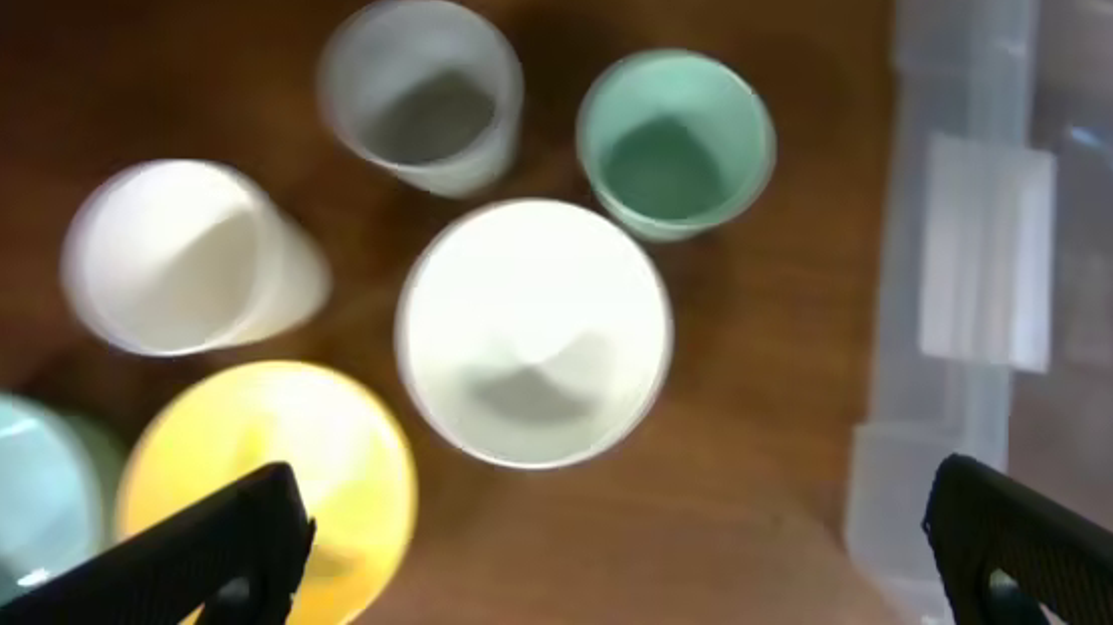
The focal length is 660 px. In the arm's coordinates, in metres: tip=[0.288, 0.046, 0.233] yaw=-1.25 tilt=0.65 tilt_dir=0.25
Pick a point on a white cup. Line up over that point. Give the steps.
White cup: pixel (418, 65)
Spot straight below the gripper: (598, 422)
Offset right in the picture ≈ -0.090 m
Offset up in the picture ≈ 0.169 m
Picture right, in the arm's axes = (cos(yaw), sin(yaw)) = (cos(-1.25), sin(-1.25)) = (0.315, -0.949)
Picture up, in the arm's axes = (-sin(yaw), cos(yaw)) = (0.949, 0.315)
Move = offset right × picture right + offset up × picture up = -0.090 × (0.315, -0.949) + 0.169 × (0.949, 0.315) = (0.132, 0.139) m
Target = tip + move = (0.288, 0.046) + (0.132, 0.139) = (0.420, 0.185) m
Length of the move = √(0.132² + 0.139²) = 0.192 m
Already lined up (within 0.02 m)? 0.192 ≥ 0.02, so no
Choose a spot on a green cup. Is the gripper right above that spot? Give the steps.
Green cup: pixel (674, 119)
Spot straight below the gripper: (598, 422)
Offset right in the picture ≈ 0.036 m
Offset up in the picture ≈ 0.150 m
Picture right, in the arm's axes = (cos(yaw), sin(yaw)) = (cos(-1.25), sin(-1.25)) = (0.315, -0.949)
Picture up, in the arm's axes = (-sin(yaw), cos(yaw)) = (0.949, 0.315)
Move = offset right × picture right + offset up × picture up = 0.036 × (0.315, -0.949) + 0.150 × (0.949, 0.315) = (0.154, 0.013) m
Target = tip + move = (0.288, 0.046) + (0.154, 0.013) = (0.442, 0.059) m
Length of the move = √(0.154² + 0.013²) = 0.155 m
Lined up (within 0.02 m)? 0.155 ≥ 0.02, so no
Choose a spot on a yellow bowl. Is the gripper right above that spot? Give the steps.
Yellow bowl: pixel (276, 410)
Spot straight below the gripper: (598, 422)
Offset right in the picture ≈ -0.157 m
Offset up in the picture ≈ 0.003 m
Picture right, in the arm's axes = (cos(yaw), sin(yaw)) = (cos(-1.25), sin(-1.25)) = (0.315, -0.949)
Picture up, in the arm's axes = (-sin(yaw), cos(yaw)) = (0.949, 0.315)
Move = offset right × picture right + offset up × picture up = -0.157 × (0.315, -0.949) + 0.003 × (0.949, 0.315) = (-0.047, 0.150) m
Target = tip + move = (0.288, 0.046) + (-0.047, 0.150) = (0.241, 0.196) m
Length of the move = √((-0.047)² + 0.150²) = 0.157 m
Lined up (within 0.02 m)? 0.157 ≥ 0.02, so no
